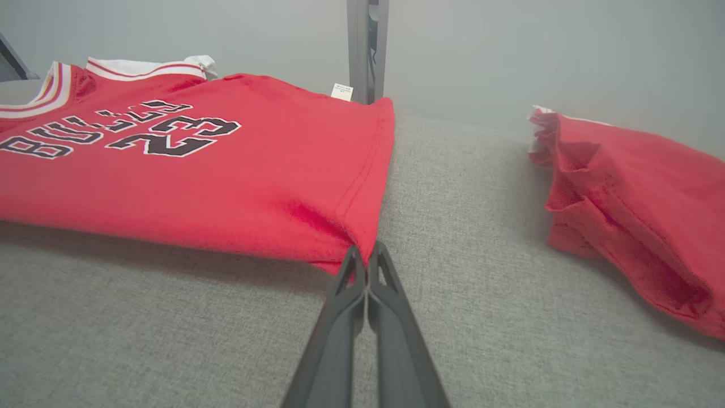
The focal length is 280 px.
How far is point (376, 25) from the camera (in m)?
0.477
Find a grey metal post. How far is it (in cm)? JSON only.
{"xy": [362, 51], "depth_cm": 50.8}
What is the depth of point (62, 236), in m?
0.170
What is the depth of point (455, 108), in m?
0.530
